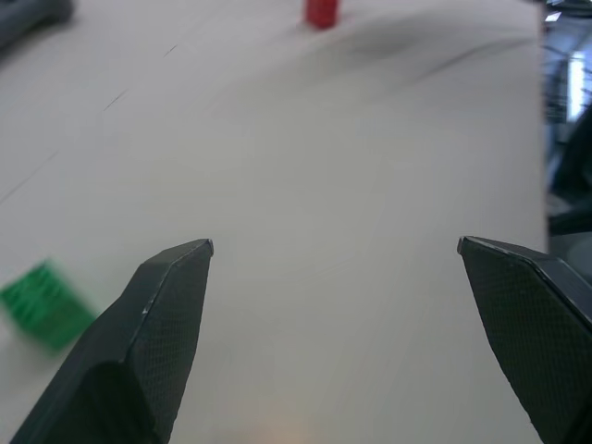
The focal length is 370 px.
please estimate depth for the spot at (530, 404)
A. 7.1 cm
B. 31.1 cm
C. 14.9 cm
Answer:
A
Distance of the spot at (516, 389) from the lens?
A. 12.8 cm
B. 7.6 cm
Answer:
B
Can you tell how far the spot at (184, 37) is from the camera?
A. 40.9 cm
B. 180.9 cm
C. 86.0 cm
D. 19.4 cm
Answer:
A
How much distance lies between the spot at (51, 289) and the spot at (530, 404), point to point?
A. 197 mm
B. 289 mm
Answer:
A
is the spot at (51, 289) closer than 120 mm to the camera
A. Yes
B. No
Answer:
B
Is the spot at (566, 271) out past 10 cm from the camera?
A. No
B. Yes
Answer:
A
